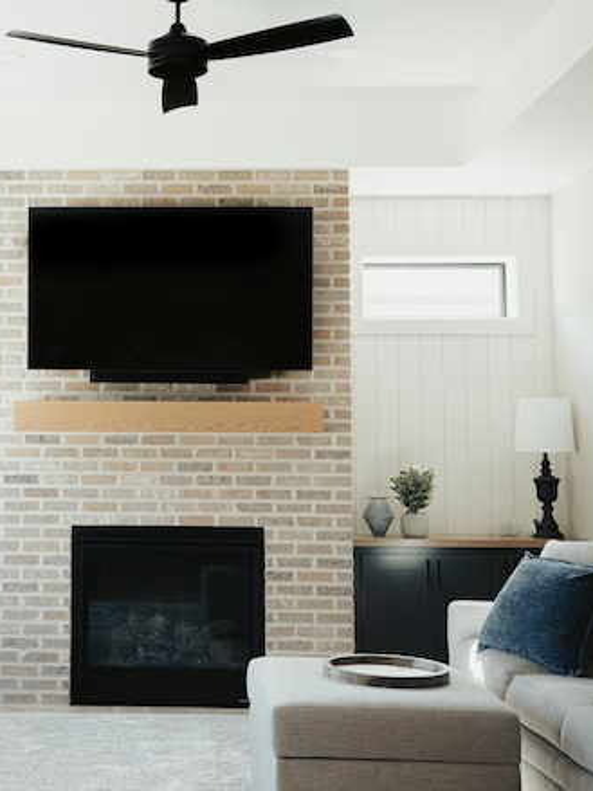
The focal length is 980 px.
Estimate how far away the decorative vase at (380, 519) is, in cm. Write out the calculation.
Opposite edges: (378, 496), (378, 537)
Actual span ≈ 21.7 cm
Span in pixels = 537 - 496 = 41 px
Distance = focal length × actual span / span in pixels = 980 × 21.7 / 41 = 518.7 cm
